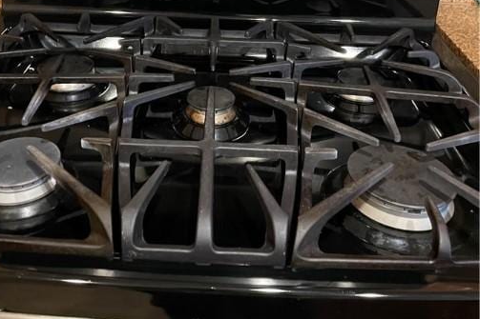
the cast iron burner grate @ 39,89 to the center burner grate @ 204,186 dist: 12 in.
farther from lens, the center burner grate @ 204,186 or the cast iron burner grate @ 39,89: The cast iron burner grate.
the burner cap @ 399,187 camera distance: 35 in.
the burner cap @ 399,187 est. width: 5 in.
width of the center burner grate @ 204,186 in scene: 8 in.
